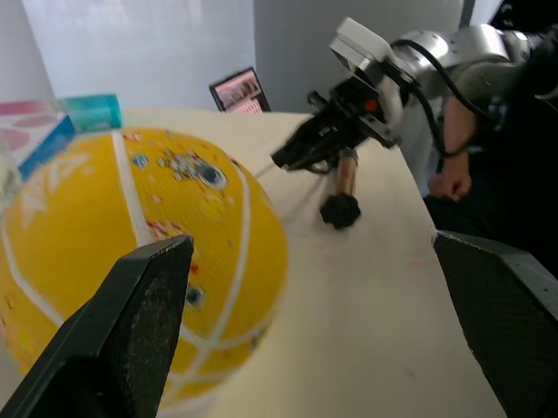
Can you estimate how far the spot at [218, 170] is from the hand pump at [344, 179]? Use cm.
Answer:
Roughly 25.6 centimeters.
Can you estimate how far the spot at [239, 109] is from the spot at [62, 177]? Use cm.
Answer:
Roughly 88.0 centimeters.
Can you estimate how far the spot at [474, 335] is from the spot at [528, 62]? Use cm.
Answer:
Roughly 36.2 centimeters.
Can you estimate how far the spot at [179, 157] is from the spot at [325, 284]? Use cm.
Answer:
Roughly 19.5 centimeters.
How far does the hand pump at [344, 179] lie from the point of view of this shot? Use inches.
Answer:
Roughly 16.4 inches.
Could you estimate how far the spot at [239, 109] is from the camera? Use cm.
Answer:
Roughly 100.3 centimeters.
